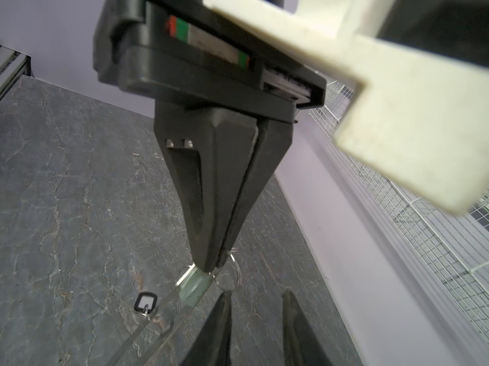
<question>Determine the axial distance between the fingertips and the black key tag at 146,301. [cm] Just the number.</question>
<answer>15.1</answer>
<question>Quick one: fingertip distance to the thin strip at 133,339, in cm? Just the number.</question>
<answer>28.1</answer>
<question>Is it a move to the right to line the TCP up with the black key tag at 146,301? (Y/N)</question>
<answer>N</answer>
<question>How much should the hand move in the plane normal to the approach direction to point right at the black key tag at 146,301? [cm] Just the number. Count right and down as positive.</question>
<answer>-16.6, 20.5</answer>
